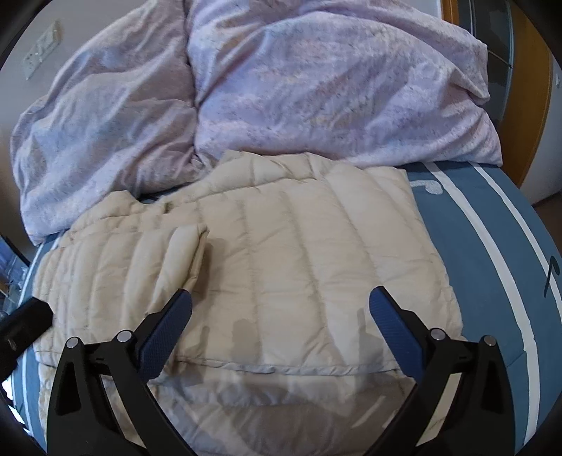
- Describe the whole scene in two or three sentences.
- A cream quilted jacket is spread on a blue sheet with white stripes, with its left-hand sleeve in the picture folded inward. A crumpled lilac duvet is heaped behind it. Black gripper fingers reach in from the bottom of the view.
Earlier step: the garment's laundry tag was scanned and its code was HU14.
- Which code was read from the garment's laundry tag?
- The laundry tag's code was HU14.
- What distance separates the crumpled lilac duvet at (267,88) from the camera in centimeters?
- 23cm
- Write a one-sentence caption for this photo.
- A cream puffer jacket lies on a bed with one sleeve folded across it, in front of black robot grippers.
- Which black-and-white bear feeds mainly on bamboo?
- The giant panda feeds mainly on bamboo.
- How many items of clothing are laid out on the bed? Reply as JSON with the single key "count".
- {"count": 1}
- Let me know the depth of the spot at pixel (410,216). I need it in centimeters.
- 16cm
